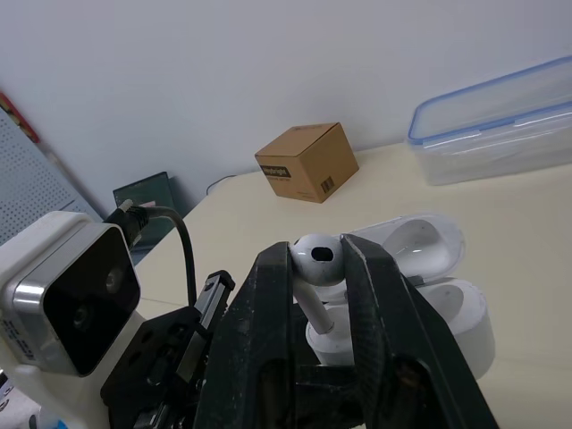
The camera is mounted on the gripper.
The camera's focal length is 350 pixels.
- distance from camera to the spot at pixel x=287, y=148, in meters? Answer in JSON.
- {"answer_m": 0.582}
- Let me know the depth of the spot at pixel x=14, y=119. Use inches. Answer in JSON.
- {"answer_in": 47.2}
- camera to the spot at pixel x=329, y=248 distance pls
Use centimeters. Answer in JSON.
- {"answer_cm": 9.6}
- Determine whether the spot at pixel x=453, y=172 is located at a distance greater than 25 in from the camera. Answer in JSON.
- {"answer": false}
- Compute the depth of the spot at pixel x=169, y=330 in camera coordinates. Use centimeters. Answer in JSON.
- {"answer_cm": 13.6}
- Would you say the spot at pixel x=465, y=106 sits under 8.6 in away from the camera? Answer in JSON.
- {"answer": false}
